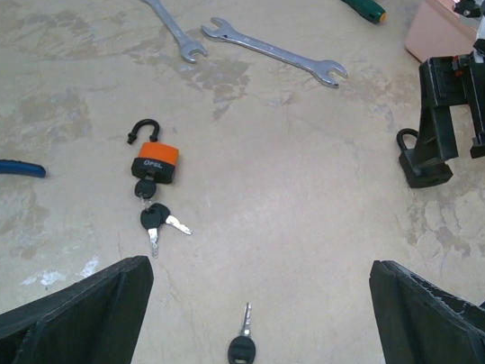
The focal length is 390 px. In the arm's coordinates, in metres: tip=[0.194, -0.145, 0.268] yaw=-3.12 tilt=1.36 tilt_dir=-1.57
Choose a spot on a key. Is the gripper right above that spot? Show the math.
Key: at (241, 353)
Spot straight below the gripper: (230, 359)
Gap right in the image ≈ 0.010 m
Gap up in the image ≈ 0.005 m
Image right, in the arm's axes = (cos(yaw), sin(yaw)) = (cos(-3.12), sin(-3.12)) = (-1.000, -0.022)
Image up, in the arm's axes = (-sin(yaw), cos(yaw)) = (0.022, -1.000)
Move = gap right × image right + gap up × image up = 0.010 × (-1.000, -0.022) + 0.005 × (0.022, -1.000) = (-0.010, -0.005) m
New position = tip + move = (0.194, -0.145) + (-0.010, -0.005) = (0.184, -0.150) m
Length of the move = √((-0.010)² + (-0.005)²) = 0.011 m
Lined up (within 0.02 m)? 0.011 < 0.02, so yes
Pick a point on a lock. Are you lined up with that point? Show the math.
Lock: at (154, 164)
Spot straight below the gripper: (230, 359)
Gap right in the image ≈ -0.099 m
Gap up in the image ≈ 0.195 m
Image right, in the arm's axes = (cos(yaw), sin(yaw)) = (cos(-3.12), sin(-3.12)) = (-1.000, -0.022)
Image up, in the arm's axes = (-sin(yaw), cos(yaw)) = (0.022, -1.000)
Move = gap right × image right + gap up × image up = -0.099 × (-1.000, -0.022) + 0.195 × (0.022, -1.000) = (0.103, -0.193) m
New position = tip + move = (0.194, -0.145) + (0.103, -0.193) = (0.297, -0.338) m
Length of the move = √(0.103² + (-0.193)²) = 0.219 m
Lined up (within 0.02 m)? 0.219 ≥ 0.02, so no
